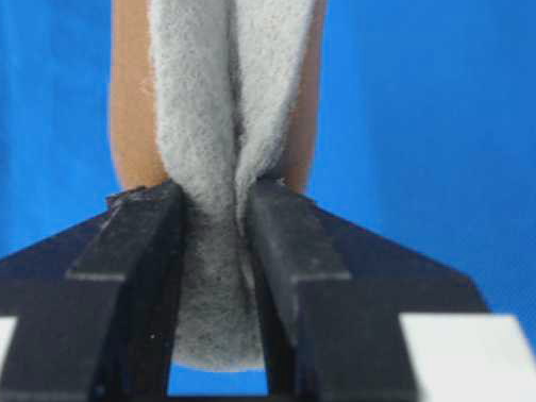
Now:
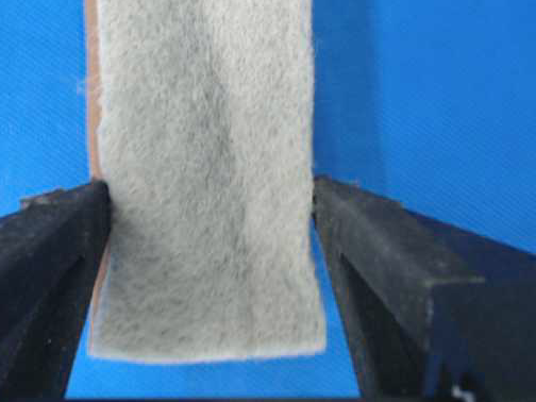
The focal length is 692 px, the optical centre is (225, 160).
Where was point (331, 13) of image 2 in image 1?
[503, 136]
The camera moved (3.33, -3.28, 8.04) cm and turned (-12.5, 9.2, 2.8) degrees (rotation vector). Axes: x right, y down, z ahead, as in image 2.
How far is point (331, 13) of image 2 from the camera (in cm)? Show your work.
Same point in image 1: (503, 136)
Lens distortion: small
With the camera's turn undone = (503, 136) rotated by (12.5, -9.2, -2.8) degrees = (382, -25)
Shift in x = 382 - 331 = 51 px
Pixels from centre = 382 - 225 = 157 px
Depth = (focal length * move right - pixels from centre * move ahead) / shift = (692 * 3.33 - 157 * 8.04) / 51 = (2304.36 - 1262.28) / 51 = 1042.08 / 51 = 20.4 cm
